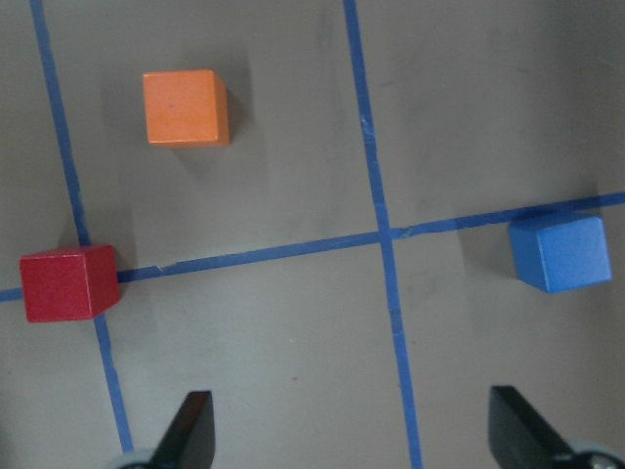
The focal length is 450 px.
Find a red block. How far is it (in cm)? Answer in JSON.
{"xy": [70, 283], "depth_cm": 32.8}
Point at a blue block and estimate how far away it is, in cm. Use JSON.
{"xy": [559, 248], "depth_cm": 33.0}
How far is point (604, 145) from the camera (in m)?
0.37
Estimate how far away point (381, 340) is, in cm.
38.7
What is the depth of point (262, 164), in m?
0.37
